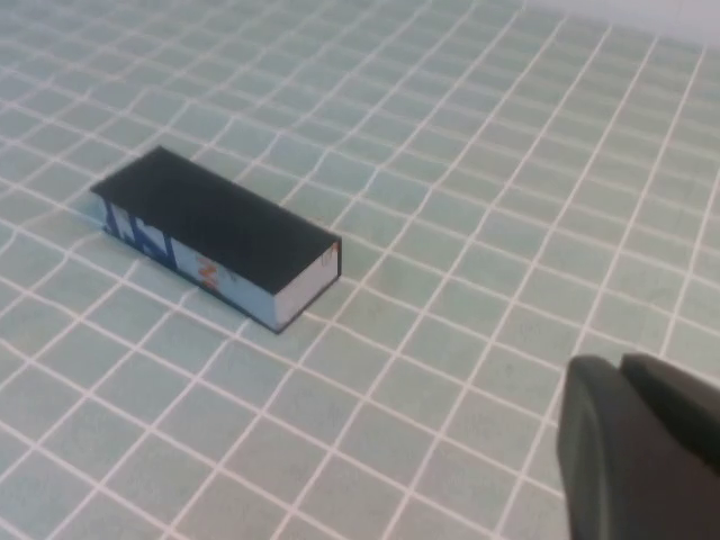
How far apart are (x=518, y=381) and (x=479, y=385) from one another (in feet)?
0.080

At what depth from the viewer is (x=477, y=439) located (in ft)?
1.315

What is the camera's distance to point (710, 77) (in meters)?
0.713

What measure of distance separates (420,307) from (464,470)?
12.9cm

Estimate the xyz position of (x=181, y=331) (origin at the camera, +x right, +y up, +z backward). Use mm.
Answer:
(-119, -32, -462)

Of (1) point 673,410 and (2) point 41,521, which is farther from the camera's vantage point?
(2) point 41,521

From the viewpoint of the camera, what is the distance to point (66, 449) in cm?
39.5

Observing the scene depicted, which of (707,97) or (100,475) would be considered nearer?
(100,475)

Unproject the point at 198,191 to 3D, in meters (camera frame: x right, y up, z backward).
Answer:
(-0.118, 0.069, -0.507)

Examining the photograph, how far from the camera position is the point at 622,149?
0.621 metres

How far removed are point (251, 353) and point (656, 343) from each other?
0.267 metres

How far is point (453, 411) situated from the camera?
1.360 feet

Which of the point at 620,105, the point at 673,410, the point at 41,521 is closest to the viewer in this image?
the point at 673,410

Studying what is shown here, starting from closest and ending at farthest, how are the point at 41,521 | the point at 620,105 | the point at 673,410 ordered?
the point at 673,410 → the point at 41,521 → the point at 620,105

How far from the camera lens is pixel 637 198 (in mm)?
567

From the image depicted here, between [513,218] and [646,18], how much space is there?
1.263 feet

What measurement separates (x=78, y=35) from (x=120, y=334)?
19.94 inches

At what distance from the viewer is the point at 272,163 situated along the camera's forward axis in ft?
2.009

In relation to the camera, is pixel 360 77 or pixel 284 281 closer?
pixel 284 281

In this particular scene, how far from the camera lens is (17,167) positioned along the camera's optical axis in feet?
2.004

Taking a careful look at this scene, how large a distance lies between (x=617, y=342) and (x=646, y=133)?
27.4 cm

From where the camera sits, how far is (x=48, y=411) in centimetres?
41.4

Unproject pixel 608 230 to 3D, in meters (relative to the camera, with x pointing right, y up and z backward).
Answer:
(0.197, 0.043, -0.539)
